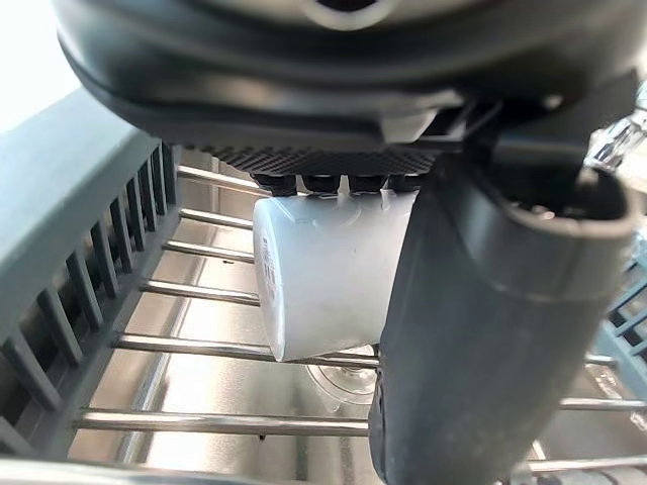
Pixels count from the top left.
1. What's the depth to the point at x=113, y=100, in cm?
4.7
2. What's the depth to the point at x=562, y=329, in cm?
4.6
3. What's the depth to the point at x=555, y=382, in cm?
5.1
